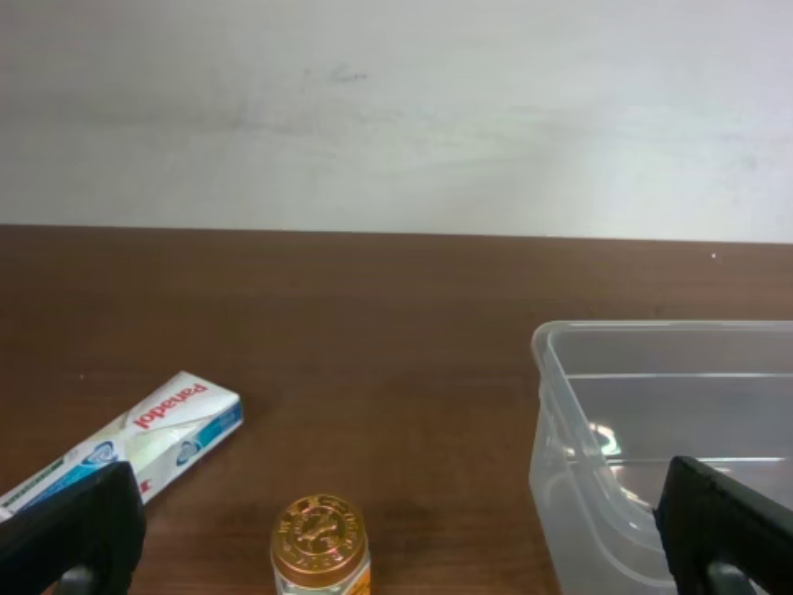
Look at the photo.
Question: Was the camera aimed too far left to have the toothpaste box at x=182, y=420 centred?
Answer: No.

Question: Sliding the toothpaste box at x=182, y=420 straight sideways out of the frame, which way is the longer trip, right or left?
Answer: Right.

